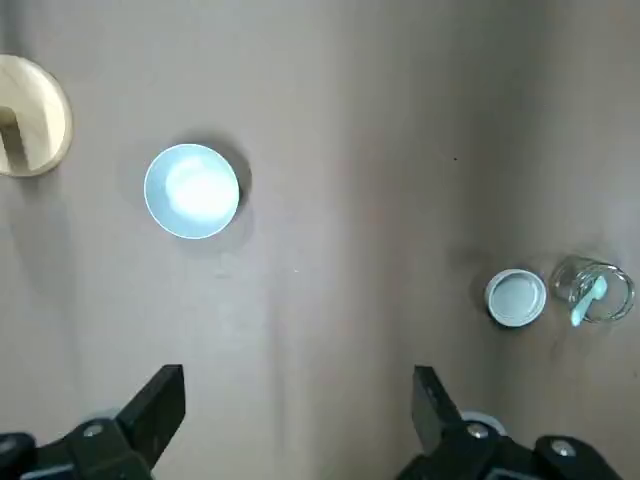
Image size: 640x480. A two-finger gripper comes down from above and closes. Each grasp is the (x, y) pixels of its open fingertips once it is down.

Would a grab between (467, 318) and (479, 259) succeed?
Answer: No

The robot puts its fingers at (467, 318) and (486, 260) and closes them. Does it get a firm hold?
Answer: No

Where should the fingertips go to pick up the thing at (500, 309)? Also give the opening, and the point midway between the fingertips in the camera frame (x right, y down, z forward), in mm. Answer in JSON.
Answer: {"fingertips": [[494, 322], [510, 264]], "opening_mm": 90, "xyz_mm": [265, 71, 567]}

